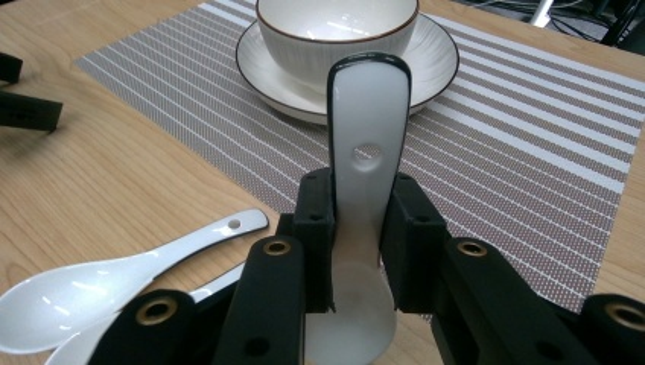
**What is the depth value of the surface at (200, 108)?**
Approximately 27.5 centimeters.

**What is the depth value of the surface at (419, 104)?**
Approximately 23.0 centimeters.

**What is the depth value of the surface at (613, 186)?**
Approximately 22.3 centimeters.

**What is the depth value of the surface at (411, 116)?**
Approximately 26.8 centimeters.

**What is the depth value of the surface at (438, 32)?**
Approximately 29.1 centimeters.

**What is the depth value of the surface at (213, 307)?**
Approximately 6.6 centimeters.

